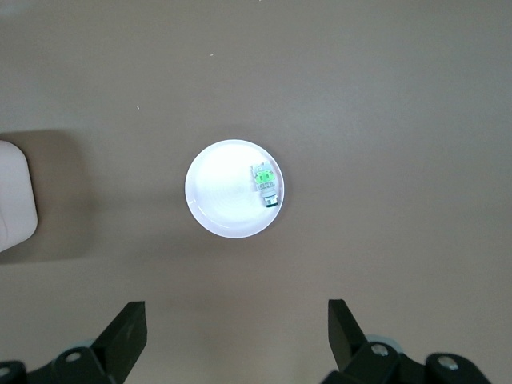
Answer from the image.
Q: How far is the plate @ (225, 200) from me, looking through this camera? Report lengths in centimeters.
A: About 59.2 cm from the camera.
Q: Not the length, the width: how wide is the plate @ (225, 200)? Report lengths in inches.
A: About 7.3 in across.
